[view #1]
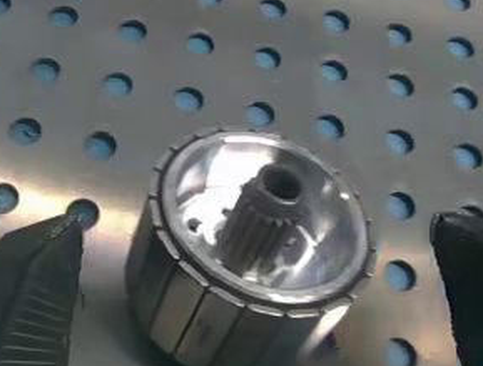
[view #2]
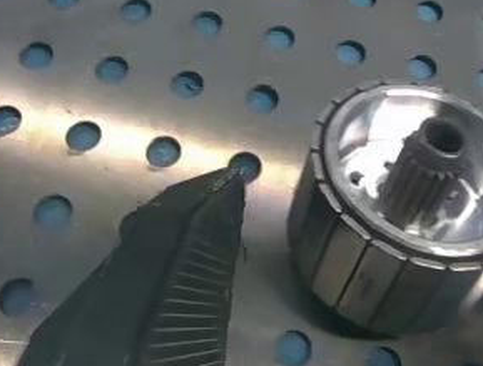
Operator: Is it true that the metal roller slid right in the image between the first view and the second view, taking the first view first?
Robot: yes
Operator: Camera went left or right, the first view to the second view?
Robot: left
